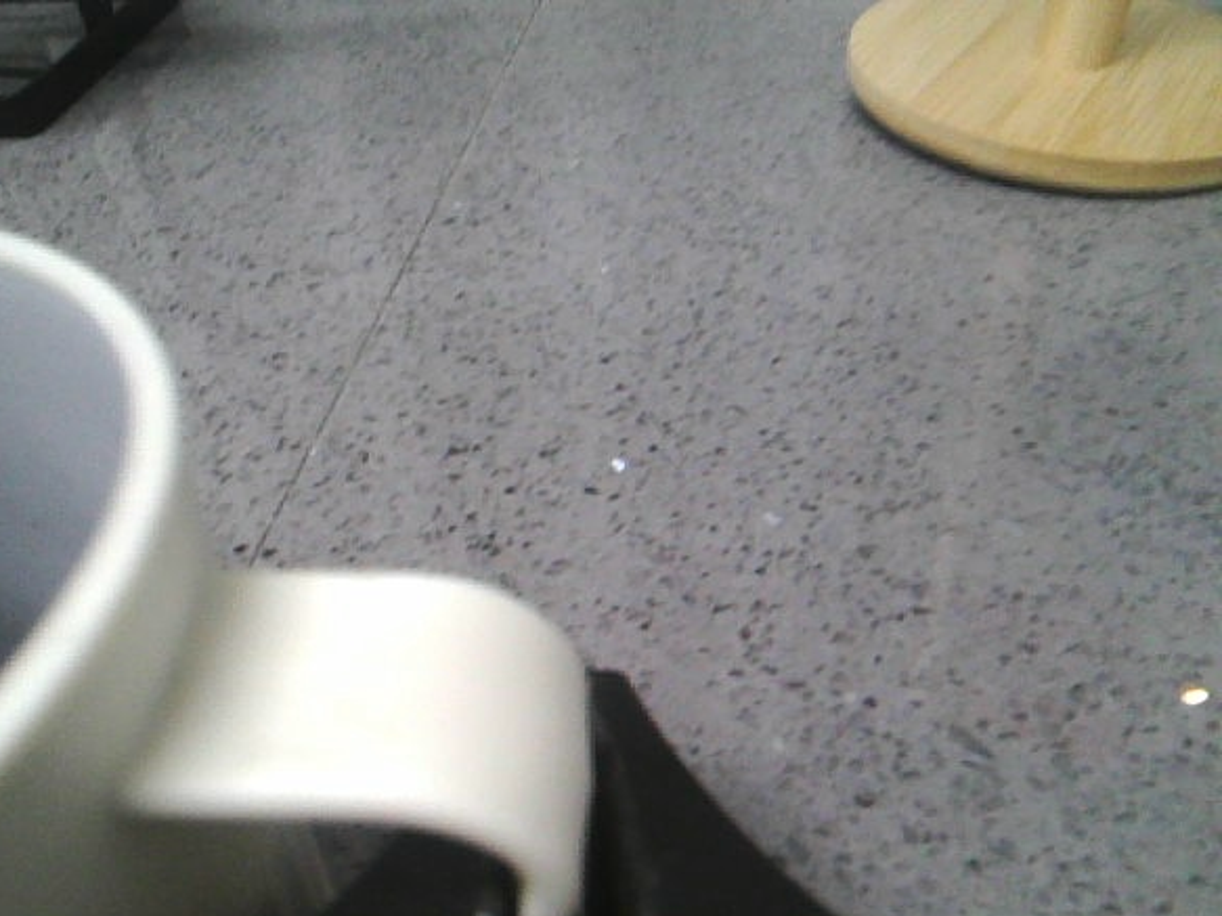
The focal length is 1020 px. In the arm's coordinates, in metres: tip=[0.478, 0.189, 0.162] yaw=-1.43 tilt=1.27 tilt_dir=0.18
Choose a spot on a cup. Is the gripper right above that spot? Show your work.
Cup: at (124, 724)
Where the gripper would land: (592, 877)
Error right in the image: about -0.021 m
Error up in the image: about -0.031 m (as if seen from straight overhead; perspective puts the point's pixel above the landing spot)
Image right, in the arm's axes = (cos(yaw), sin(yaw)) = (cos(-1.43), sin(-1.43)) = (0.140, -0.990)
Image up, in the arm's axes = (-sin(yaw), cos(yaw)) = (0.990, 0.140)
Move = error right * image right + error up * image up = -0.021 * (0.140, -0.990) + (-0.031) * (0.990, 0.140) = (-0.034, 0.016) m
Goal = tip + move = (0.478, 0.189) + (-0.034, 0.016) = (0.444, 0.205) m
Length of the move = sqrt((-0.034)^2 + 0.016^2) = 0.038 m
Lined up (within 0.02 m)? 0.038 >= 0.02, so no
